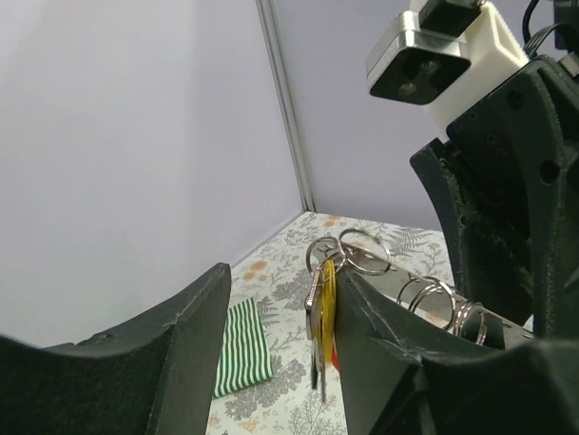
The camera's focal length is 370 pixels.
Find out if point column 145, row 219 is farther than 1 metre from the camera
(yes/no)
No.

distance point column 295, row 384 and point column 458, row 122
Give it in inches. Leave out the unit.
18.2

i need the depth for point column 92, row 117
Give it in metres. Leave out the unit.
0.624

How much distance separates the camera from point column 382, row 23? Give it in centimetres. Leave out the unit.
74.1

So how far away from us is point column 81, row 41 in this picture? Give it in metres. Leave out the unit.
0.597

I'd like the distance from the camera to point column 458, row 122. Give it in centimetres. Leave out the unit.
19.3

